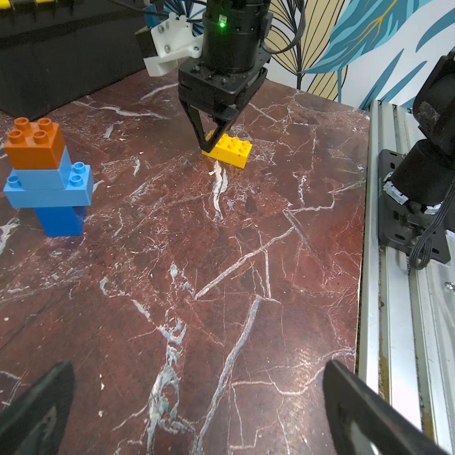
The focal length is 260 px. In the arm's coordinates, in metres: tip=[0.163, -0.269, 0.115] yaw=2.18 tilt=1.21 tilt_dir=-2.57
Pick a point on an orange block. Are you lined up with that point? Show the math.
Orange block: at (35, 144)
Going straight down, the gripper lands at: (178, 416)
Offset right in the picture ≈ -0.118 m
Offset up in the picture ≈ 0.138 m
Picture right, in the arm's axes = (cos(yaw), sin(yaw)) = (cos(2.18), sin(2.18)) = (-0.572, 0.820)
Picture up, in the arm's axes = (-sin(yaw), cos(yaw)) = (-0.820, -0.572)
Move = offset right × picture right + offset up × picture up = -0.118 × (-0.572, 0.820) + 0.138 × (-0.820, -0.572) = (-0.046, -0.176) m
Goal = tip + move = (0.163, -0.269) + (-0.046, -0.176) = (0.117, -0.445) m
Length of the move = √((-0.046)² + (-0.176)²) = 0.182 m
Lined up (within 0.02 m)? 0.182 ≥ 0.02, so no
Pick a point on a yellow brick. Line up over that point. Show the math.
Yellow brick: at (229, 149)
Going straight down, the gripper lands at: (178, 416)
Offset right in the picture ≈ 0.053 m
Offset up in the picture ≈ 0.277 m
Picture right, in the arm's axes = (cos(yaw), sin(yaw)) = (cos(2.18), sin(2.18)) = (-0.572, 0.820)
Picture up, in the arm's axes = (-sin(yaw), cos(yaw)) = (-0.820, -0.572)
Move = offset right × picture right + offset up × picture up = 0.053 × (-0.572, 0.820) + 0.277 × (-0.820, -0.572) = (-0.257, -0.115) m
Goal = tip + move = (0.163, -0.269) + (-0.257, -0.115) = (-0.094, -0.384) m
Length of the move = √((-0.257)² + (-0.115)²) = 0.282 m
Lined up already (within 0.02 m)? 0.282 ≥ 0.02, so no
